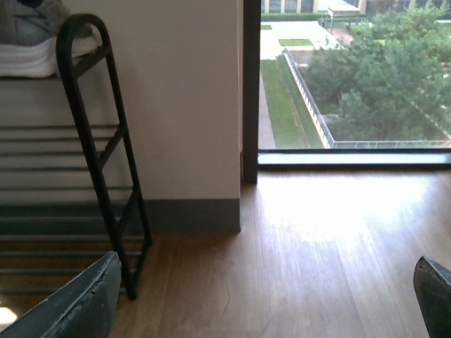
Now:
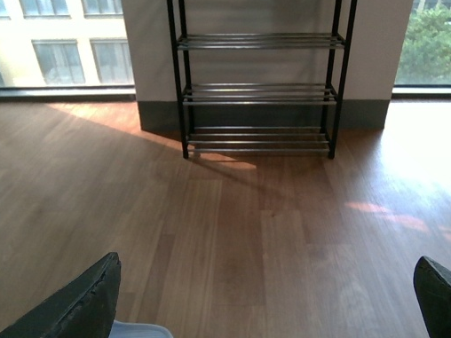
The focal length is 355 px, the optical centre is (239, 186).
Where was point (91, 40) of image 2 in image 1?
hidden
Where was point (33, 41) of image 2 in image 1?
hidden
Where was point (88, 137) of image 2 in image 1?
hidden
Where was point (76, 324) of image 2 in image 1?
on the gripper
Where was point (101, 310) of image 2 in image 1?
on the gripper
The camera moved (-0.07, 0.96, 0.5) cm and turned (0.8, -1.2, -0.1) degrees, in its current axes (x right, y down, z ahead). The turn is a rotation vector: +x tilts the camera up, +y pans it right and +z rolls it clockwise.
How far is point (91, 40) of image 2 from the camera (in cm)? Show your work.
Same point in image 1: hidden, so can't triangulate
Estimated depth ≈ 158.8 cm
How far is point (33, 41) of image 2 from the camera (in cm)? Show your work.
Same point in image 1: hidden, so can't triangulate
Estimated depth ≈ 159.5 cm
